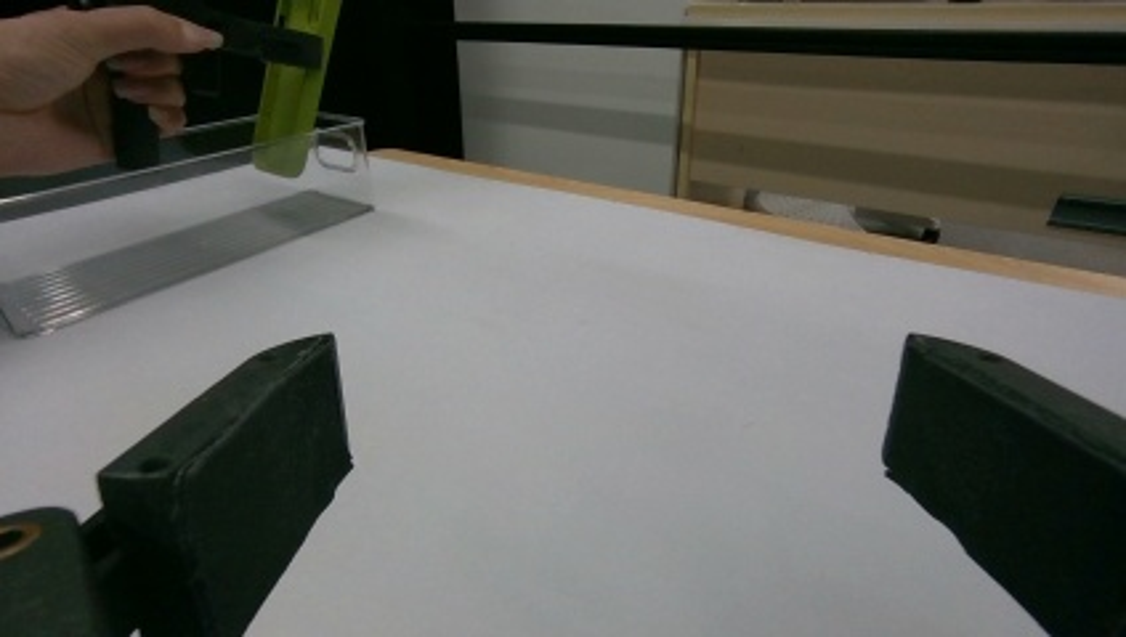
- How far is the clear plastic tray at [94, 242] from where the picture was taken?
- 0.329 meters
